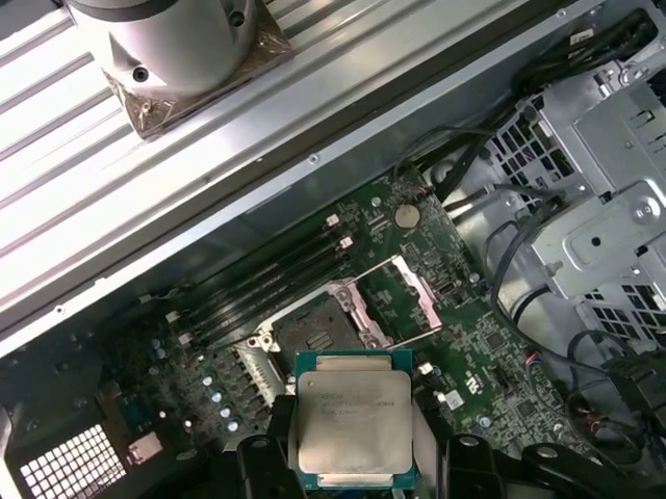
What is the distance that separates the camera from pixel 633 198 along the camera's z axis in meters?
0.256

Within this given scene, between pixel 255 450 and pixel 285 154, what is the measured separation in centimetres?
13.0

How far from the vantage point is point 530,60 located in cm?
26.7

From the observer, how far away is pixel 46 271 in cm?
36.7

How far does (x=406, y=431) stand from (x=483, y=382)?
0.202 metres

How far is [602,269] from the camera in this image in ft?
0.830

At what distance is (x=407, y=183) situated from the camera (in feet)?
1.122

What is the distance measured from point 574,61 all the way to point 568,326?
20.9cm

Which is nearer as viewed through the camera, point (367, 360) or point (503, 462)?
point (503, 462)

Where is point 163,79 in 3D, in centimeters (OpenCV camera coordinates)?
(-13.9, -14.6, 34.1)

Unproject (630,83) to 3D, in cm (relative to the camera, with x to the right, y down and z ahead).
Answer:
(18.3, -10.4, 25.0)

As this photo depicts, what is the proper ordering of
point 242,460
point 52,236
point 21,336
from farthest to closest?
point 52,236 → point 21,336 → point 242,460

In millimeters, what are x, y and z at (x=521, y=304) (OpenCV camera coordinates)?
(157, 41, 337)

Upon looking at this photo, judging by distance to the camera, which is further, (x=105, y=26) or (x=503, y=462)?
(x=105, y=26)

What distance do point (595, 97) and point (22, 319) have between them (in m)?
0.345

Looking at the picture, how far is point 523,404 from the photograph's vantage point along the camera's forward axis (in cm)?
32.6

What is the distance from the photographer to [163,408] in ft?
1.091

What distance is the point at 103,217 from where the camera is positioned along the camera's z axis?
37.0cm

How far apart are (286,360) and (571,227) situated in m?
0.224

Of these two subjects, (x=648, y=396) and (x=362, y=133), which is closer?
(x=362, y=133)

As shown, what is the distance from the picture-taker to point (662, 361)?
0.261 metres

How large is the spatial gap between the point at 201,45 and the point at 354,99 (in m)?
0.135

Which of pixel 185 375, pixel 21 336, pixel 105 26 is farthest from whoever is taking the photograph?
pixel 185 375
